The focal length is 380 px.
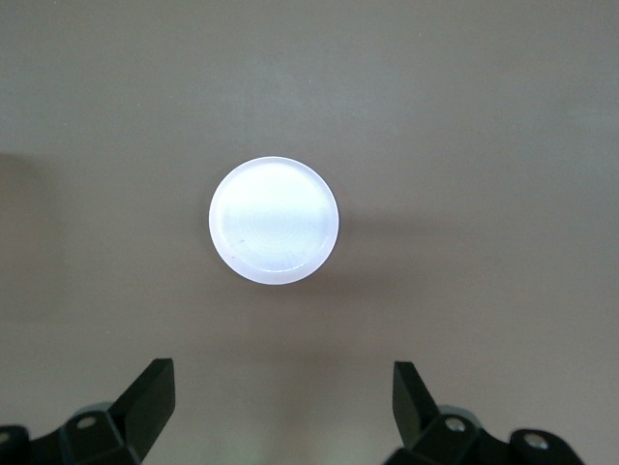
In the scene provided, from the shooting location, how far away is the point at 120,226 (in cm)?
55.1

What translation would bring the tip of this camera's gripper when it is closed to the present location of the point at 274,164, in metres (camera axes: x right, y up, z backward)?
(-0.042, 0.158, -0.362)

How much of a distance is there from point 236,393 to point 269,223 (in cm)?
28.8

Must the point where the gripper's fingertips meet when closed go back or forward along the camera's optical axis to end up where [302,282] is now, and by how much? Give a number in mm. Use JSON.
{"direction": "forward", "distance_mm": 405}

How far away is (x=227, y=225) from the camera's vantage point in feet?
1.791

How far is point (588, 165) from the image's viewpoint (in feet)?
1.756

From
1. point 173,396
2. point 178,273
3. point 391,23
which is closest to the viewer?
point 173,396

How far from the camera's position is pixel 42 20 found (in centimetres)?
49.5

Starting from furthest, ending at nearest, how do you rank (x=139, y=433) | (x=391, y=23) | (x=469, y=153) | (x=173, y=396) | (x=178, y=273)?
1. (x=178, y=273)
2. (x=469, y=153)
3. (x=391, y=23)
4. (x=173, y=396)
5. (x=139, y=433)

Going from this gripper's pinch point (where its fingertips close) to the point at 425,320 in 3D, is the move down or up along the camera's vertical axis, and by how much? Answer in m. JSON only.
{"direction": "down", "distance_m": 0.074}

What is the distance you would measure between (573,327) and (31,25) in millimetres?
898

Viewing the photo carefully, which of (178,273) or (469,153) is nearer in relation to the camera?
(469,153)

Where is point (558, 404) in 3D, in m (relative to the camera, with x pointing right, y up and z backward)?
(0.405, -0.279, -0.609)

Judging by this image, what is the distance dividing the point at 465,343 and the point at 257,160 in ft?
1.398

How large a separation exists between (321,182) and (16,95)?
439 mm

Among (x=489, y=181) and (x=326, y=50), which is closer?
(x=326, y=50)

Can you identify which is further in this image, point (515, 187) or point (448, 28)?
point (515, 187)

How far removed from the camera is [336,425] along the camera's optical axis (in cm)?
61.7

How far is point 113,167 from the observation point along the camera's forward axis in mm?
534

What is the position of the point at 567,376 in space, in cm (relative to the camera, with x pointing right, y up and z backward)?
(41.3, -23.0, -59.9)

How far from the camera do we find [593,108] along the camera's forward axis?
1.704ft

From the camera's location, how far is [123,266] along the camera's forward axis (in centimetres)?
56.4

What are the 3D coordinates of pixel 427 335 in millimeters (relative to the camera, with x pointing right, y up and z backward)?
(181, -159, -586)

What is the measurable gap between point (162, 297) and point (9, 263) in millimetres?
235

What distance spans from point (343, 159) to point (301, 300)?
0.726 feet

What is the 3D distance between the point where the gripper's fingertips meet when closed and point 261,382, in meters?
0.479

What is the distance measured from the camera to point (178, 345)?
23.21 inches
